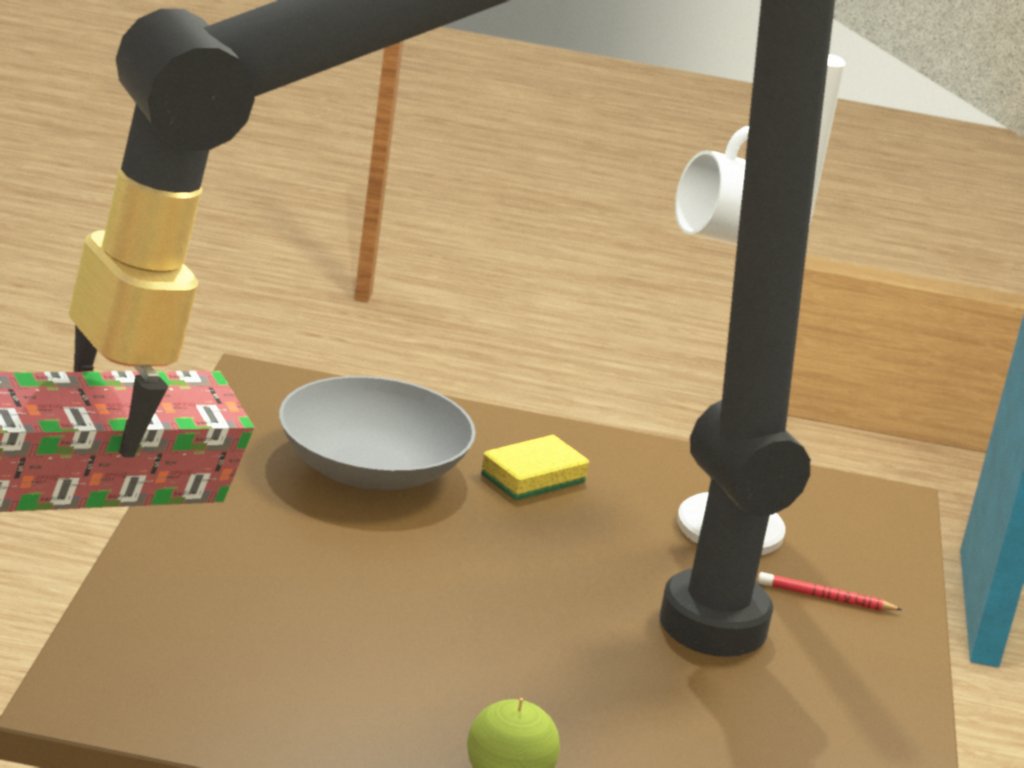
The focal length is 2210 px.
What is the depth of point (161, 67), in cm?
140.5
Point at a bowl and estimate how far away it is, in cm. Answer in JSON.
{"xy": [376, 431], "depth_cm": 211.4}
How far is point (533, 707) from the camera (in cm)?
164.8
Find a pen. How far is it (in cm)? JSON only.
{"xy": [825, 592], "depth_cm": 196.5}
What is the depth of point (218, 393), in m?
1.597
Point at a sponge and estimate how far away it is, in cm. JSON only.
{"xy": [534, 467], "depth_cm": 206.0}
